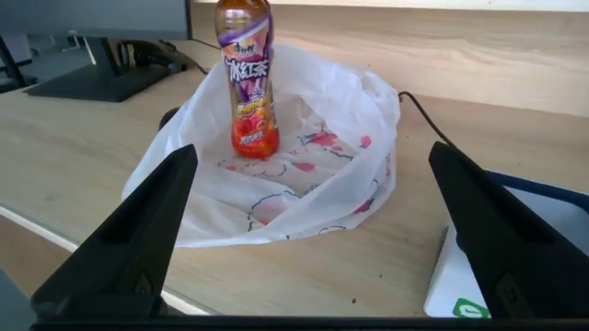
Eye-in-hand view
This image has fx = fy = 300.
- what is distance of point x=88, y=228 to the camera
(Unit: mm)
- 311 millimeters.
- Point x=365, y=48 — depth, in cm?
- 59 centimeters.
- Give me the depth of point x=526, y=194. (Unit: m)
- 0.24 meters.
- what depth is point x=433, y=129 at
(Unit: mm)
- 462 millimeters.
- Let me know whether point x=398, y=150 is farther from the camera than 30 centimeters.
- Yes.
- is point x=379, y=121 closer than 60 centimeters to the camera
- Yes.
